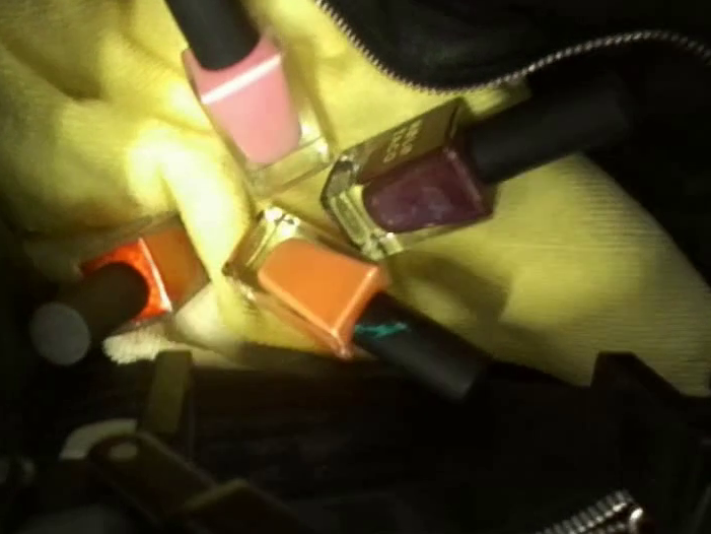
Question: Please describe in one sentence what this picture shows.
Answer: Four nail-polish bottles with black caps, in pink, dark purple, orange and red-orange, lie on a crumpled yellow cloth surrounded by dark material with a metal zipper.

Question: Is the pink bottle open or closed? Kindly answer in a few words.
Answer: Closed, with its cap on.

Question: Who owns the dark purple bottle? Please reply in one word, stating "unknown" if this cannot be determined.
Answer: Unknown

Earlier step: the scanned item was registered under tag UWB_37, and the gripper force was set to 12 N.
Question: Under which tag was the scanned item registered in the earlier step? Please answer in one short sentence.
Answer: The scanned item was registered under tag UWB_37.

Question: Range to the pink bottle near x=256, y=110 in centimeters? No need to be exact.
Answer: 20 cm

